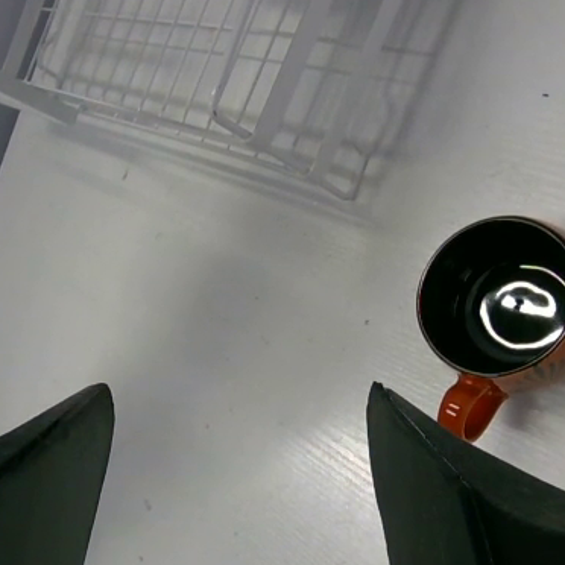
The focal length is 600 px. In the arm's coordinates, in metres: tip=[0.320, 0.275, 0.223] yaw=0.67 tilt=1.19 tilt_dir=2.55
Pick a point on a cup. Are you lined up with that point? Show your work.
Cup: at (514, 307)
Spot straight below the gripper: (496, 429)
Offset right in the picture ≈ 0.019 m
Offset up in the picture ≈ 0.059 m
Picture right, in the arm's axes = (cos(yaw), sin(yaw)) = (cos(0.67), sin(0.67)) = (0.784, 0.621)
Picture up, in the arm's axes = (-sin(yaw), cos(yaw)) = (-0.621, 0.784)
Move = offset right * picture right + offset up * picture up = 0.019 * (0.784, 0.621) + 0.059 * (-0.621, 0.784) = (-0.022, 0.058) m
Goal = tip + move = (0.320, 0.275) + (-0.022, 0.058) = (0.298, 0.333) m
Distance to move = sqrt((-0.022)^2 + 0.058^2) = 0.062 m
Lined up (within 0.02 m)? 0.062 >= 0.02, so no
